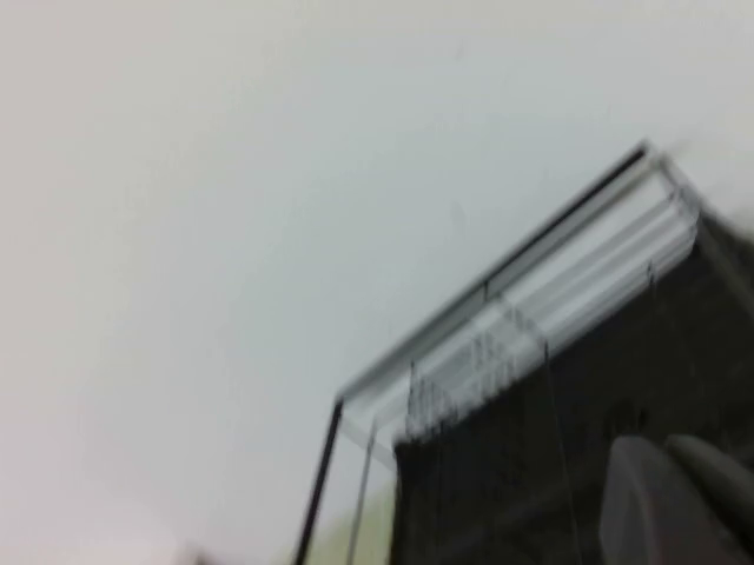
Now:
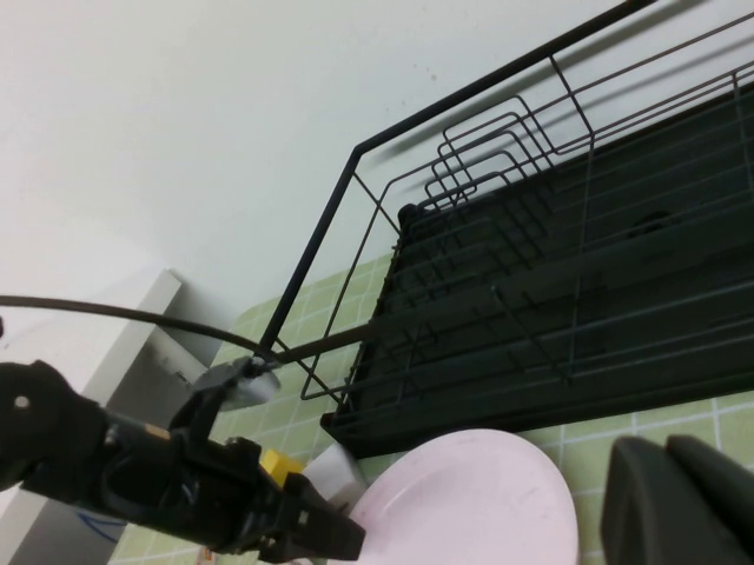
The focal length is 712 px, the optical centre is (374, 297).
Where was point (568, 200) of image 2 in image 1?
[540, 410]
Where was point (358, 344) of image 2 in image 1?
out of view
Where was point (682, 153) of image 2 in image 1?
[625, 347]
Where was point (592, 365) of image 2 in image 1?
out of view
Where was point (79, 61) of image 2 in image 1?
[71, 389]
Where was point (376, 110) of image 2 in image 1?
[347, 365]
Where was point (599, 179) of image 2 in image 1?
[561, 385]
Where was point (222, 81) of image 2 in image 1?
[203, 374]
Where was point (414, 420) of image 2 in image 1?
out of view
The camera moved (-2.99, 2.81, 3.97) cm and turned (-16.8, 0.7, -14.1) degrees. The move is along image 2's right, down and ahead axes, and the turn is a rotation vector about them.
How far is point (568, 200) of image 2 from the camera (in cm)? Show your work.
Match in image 1: (540, 410)
Lens distortion: small
Without the rotation = (540, 410) rotated by (16.8, -0.7, 14.1) degrees = (523, 237)
Shift in x = 523 - 568 = -45 px
Pixels from centre = 523 - 374 = 149 px
Depth = (focal length · move right - pixels from centre · move ahead) / shift = (712 · (-2.99) - 149 · 3.97) / (-45) = (-2128.88 - 591.53) / (-45) = -2720.41 / (-45) = 60.5 cm
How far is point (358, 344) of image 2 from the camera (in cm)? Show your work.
Match in image 1: out of view, so can't triangulate
Depth by eye ≈ 68.6 cm
